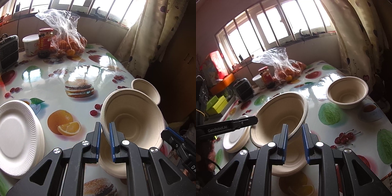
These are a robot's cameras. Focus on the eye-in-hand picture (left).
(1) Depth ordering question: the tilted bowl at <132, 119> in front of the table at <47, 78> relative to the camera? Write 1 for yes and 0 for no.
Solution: 1
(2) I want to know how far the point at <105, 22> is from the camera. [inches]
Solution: approximately 20.6 in
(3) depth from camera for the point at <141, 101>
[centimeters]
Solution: approximately 17.5 cm
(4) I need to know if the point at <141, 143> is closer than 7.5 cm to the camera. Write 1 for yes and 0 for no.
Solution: 0
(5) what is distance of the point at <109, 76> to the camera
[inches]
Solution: approximately 15.1 in
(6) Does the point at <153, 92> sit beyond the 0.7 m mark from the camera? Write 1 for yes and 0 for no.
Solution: 0
